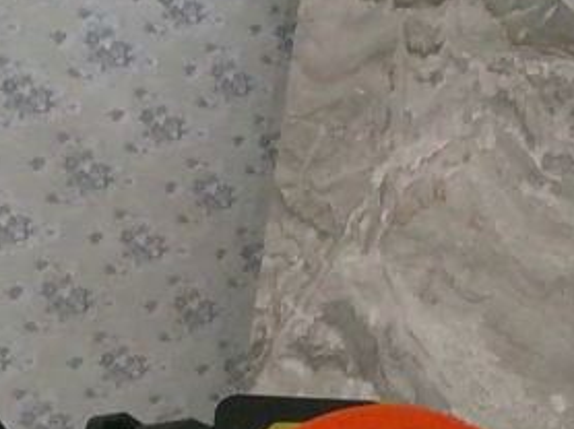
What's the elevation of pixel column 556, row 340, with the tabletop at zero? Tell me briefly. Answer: It's 0.000 meters up.
